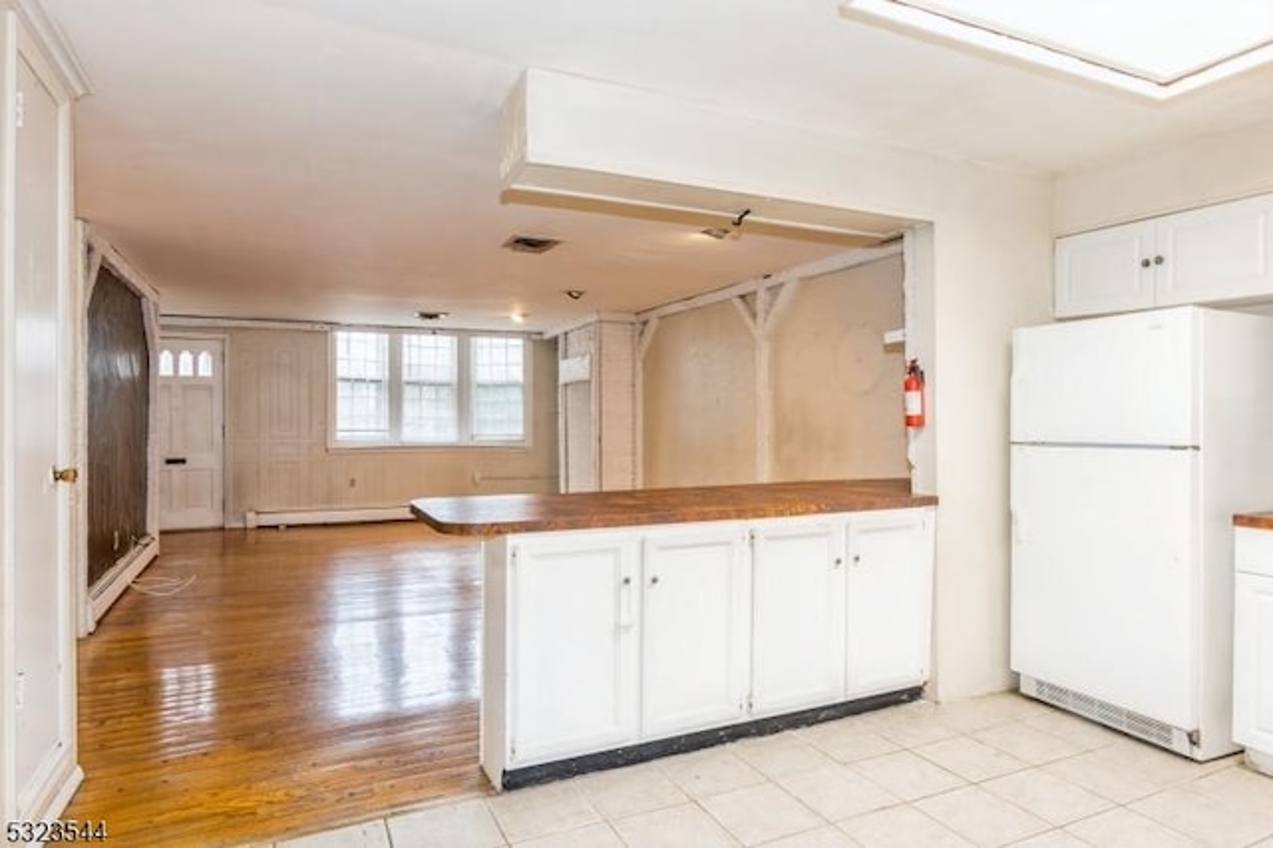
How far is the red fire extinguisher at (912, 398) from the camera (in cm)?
340.8
